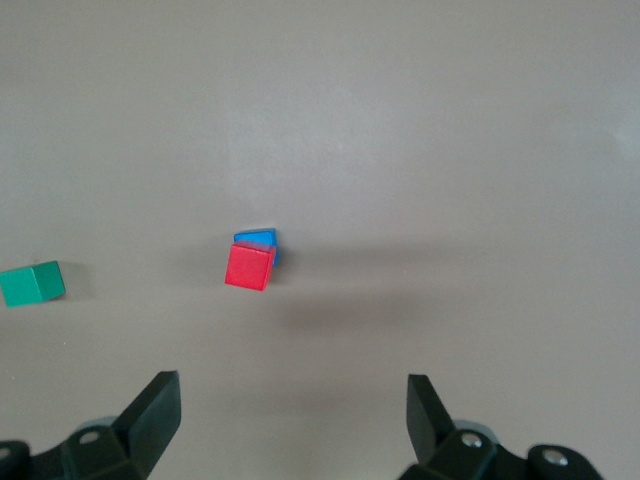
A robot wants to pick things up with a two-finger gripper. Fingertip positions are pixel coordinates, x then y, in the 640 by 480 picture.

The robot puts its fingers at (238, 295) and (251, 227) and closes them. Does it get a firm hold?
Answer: Yes

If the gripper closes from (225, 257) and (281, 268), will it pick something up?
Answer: Yes

